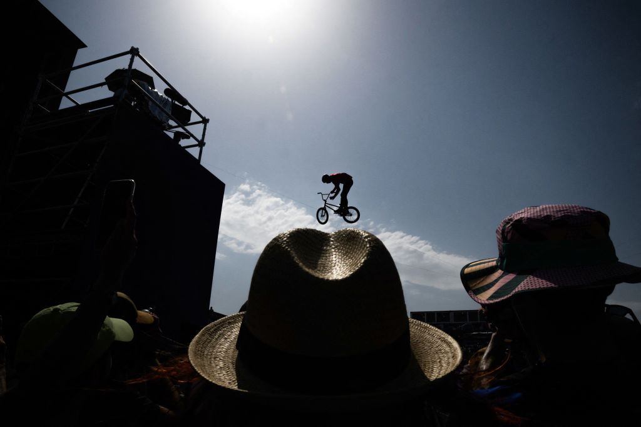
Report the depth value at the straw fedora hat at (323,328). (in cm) 38.3 cm
